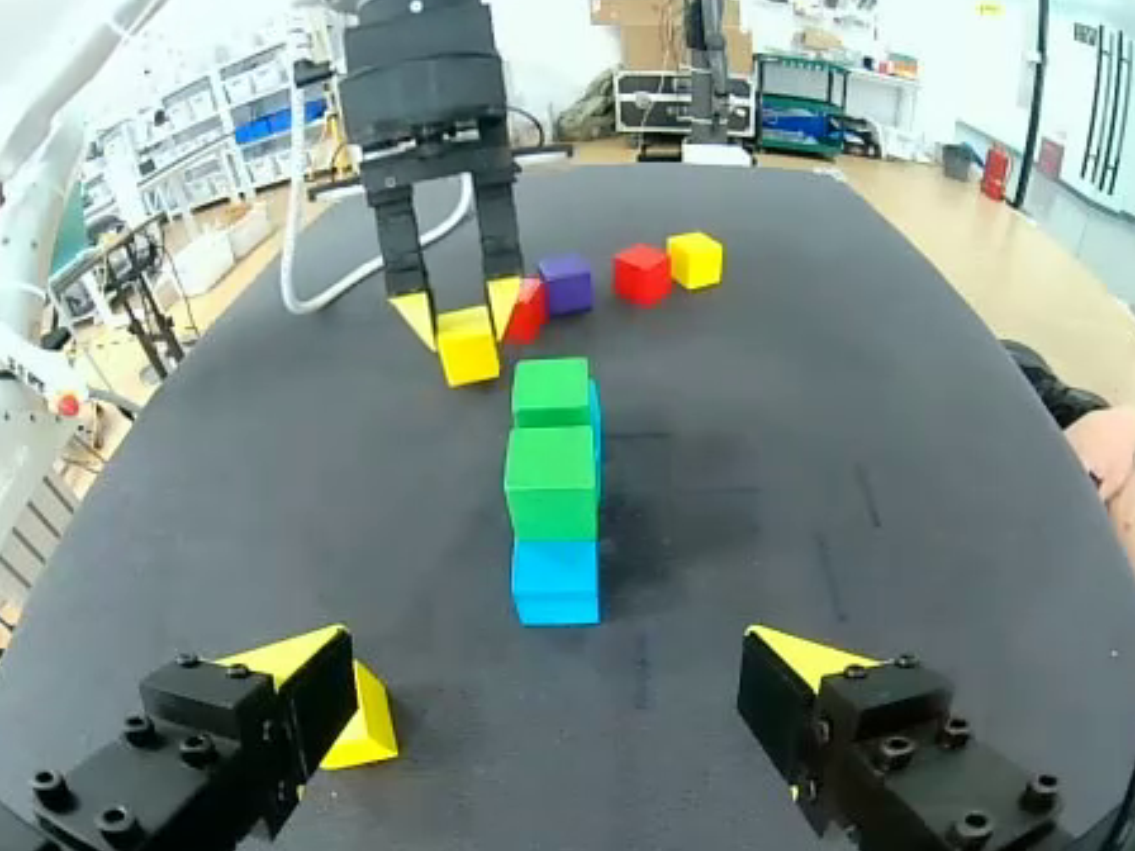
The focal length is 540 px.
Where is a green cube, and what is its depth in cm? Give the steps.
Pixel: (553, 490)
Opposite edges: (551, 429), (551, 540)
Span in pixels = 540 - 429 = 111 px
Actual span ~ 3.9 cm
Distance from the camera = focal length * actual span / span in pixels = 540 * 3.9 / 111 = 19.0 cm
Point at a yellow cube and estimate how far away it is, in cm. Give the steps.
Pixel: (467, 350)
Opposite edges: (459, 312), (476, 381)
Span in pixels = sqrt((476 - 459)**2 + (381 - 312)**2) = 71 px
Actual span ~ 4.1 cm
Distance from the camera = focal length * actual span / span in pixels = 540 * 4.1 / 71 = 31.2 cm
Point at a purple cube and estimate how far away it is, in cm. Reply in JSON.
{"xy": [563, 274], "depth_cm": 33.9}
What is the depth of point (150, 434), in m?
0.313
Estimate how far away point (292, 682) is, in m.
0.074
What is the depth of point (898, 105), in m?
3.043
